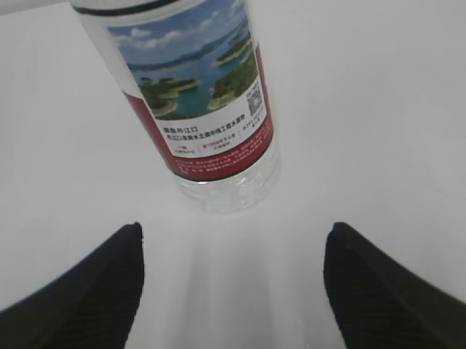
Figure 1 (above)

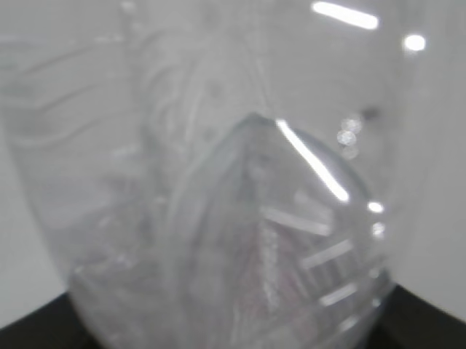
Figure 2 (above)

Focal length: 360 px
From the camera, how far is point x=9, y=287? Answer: 17.8 centimetres.
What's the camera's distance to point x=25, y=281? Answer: 17.7 centimetres.
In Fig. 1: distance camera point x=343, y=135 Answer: 21.2 centimetres.
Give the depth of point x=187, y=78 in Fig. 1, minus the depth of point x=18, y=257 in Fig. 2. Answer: -5.3 centimetres.
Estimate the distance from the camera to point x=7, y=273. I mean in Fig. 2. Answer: 18.0 centimetres.
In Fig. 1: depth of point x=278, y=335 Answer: 15.1 centimetres.
